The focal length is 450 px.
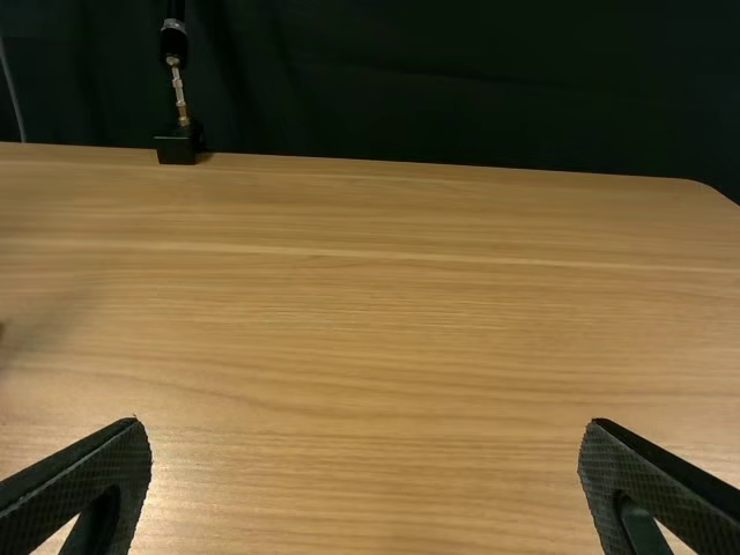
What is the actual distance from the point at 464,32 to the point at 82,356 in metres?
0.593

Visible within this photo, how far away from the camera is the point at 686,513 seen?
64mm

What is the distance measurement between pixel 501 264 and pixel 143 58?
23.24 inches

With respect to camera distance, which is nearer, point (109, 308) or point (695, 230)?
point (109, 308)

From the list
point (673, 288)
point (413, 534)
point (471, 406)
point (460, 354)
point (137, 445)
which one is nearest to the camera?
point (137, 445)

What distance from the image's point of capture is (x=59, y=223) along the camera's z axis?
436mm

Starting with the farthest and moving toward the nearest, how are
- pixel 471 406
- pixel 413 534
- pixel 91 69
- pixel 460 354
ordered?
1. pixel 91 69
2. pixel 460 354
3. pixel 471 406
4. pixel 413 534

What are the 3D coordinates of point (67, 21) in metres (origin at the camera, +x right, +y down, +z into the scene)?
(-0.418, -0.367, 0.629)

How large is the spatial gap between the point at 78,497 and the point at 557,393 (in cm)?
28.6

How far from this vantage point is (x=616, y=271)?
418mm

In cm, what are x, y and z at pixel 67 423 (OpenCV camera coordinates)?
(-17.1, 8.4, 25.8)

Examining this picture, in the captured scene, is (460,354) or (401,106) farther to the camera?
(401,106)

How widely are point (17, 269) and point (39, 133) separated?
0.481 metres

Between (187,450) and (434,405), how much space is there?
0.147 m

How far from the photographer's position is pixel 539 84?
2.068 ft

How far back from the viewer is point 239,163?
0.575 meters

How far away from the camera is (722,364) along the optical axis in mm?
324

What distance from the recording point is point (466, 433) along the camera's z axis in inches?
10.51

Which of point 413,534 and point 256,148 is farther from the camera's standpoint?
point 256,148

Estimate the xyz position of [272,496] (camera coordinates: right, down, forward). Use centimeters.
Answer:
(-4.7, 11.2, 23.0)

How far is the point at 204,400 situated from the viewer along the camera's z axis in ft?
0.906

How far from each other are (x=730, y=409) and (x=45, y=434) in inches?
16.65

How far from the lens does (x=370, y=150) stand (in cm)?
70.6
